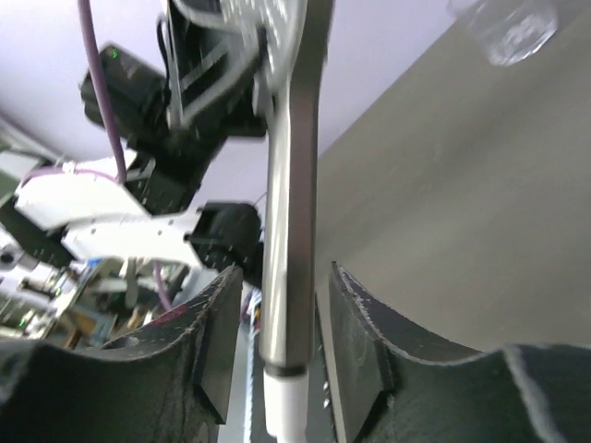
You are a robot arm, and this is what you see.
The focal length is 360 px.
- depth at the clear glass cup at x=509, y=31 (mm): 383
